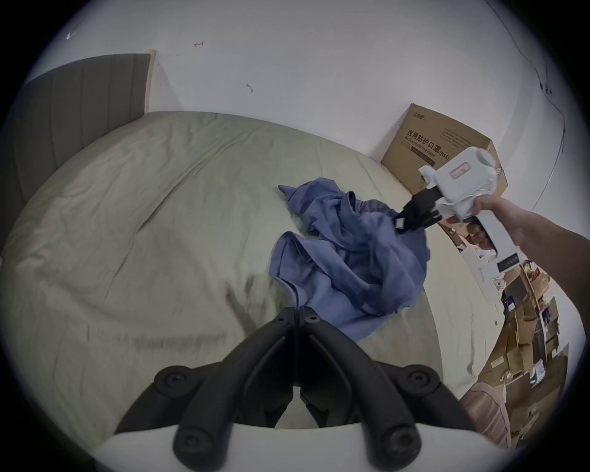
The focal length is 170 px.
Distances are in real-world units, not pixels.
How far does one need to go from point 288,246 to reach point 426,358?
0.282 metres

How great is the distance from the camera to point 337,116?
2.705 ft

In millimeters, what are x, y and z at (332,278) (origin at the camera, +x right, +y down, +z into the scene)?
(48, 54, 218)

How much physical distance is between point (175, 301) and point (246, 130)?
2.062 feet

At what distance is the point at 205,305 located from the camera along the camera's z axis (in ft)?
0.498

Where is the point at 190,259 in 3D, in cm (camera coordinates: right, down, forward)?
(-12.1, 2.6, 17.8)

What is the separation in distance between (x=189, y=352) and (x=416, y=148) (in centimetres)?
118.4

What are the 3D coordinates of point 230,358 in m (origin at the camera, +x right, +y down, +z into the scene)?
(-0.026, 0.049, 0.057)

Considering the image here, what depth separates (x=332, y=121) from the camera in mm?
848

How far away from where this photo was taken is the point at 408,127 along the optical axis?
801mm

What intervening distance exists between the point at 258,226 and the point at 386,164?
3.651 ft

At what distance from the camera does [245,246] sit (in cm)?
21.8

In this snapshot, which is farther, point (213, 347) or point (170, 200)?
point (170, 200)

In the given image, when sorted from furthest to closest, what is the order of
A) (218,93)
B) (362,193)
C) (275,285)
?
(218,93) → (362,193) → (275,285)

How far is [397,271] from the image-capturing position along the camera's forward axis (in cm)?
19.8

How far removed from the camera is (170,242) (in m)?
0.181

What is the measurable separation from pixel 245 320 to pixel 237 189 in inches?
8.81

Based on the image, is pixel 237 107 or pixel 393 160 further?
pixel 393 160

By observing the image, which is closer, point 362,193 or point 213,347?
point 213,347

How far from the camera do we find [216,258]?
192mm

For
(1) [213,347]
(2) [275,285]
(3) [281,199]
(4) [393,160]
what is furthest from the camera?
(4) [393,160]

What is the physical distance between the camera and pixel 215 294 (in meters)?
0.164

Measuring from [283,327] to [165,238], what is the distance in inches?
7.58
